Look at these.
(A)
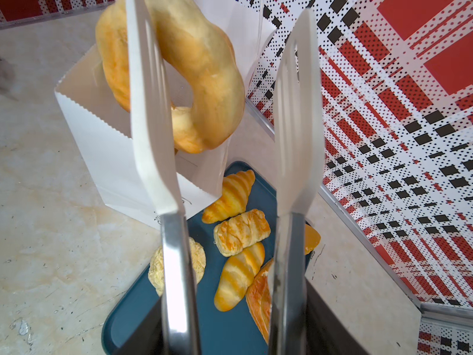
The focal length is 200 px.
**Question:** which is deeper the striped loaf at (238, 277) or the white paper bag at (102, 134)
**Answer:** the striped loaf

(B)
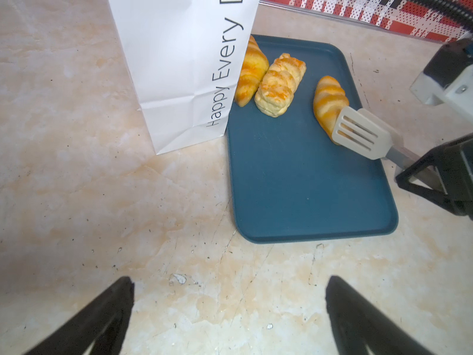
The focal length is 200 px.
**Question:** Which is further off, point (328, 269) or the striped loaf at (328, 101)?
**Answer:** the striped loaf at (328, 101)

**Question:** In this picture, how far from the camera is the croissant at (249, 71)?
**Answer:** approximately 32.9 centimetres

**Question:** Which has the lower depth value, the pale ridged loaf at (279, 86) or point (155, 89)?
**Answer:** point (155, 89)

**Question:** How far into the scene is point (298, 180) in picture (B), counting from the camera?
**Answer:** approximately 32.4 centimetres

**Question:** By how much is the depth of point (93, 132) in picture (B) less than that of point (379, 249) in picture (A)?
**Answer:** 31.0 centimetres

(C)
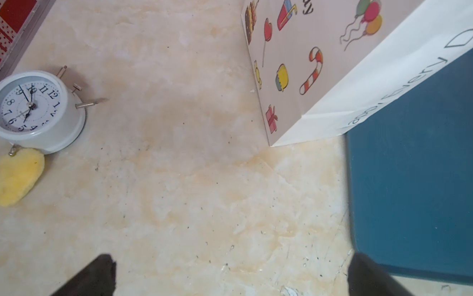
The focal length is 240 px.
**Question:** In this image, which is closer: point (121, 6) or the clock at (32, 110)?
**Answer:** the clock at (32, 110)

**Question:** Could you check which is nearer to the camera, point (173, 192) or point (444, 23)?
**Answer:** point (444, 23)

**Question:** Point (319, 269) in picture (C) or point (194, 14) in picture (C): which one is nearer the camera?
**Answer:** point (319, 269) in picture (C)

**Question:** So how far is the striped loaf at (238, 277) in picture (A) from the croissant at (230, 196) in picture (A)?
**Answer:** approximately 13.3 centimetres

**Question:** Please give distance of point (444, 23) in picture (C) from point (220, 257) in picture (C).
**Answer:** approximately 28.0 centimetres

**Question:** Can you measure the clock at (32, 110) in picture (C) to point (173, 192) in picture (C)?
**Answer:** approximately 18.2 centimetres

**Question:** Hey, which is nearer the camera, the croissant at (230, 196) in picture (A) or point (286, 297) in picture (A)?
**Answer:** point (286, 297) in picture (A)

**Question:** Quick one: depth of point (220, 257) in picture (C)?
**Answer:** approximately 29.4 centimetres

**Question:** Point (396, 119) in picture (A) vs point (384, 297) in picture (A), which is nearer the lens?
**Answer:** point (396, 119) in picture (A)

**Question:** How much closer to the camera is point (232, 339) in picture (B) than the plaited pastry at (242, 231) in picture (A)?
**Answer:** 12.7 centimetres

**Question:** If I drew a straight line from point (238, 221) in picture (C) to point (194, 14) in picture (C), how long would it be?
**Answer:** approximately 30.1 centimetres

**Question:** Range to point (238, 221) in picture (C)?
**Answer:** approximately 30.7 centimetres

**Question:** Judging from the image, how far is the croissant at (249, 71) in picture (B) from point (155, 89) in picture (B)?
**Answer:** approximately 19.1 centimetres

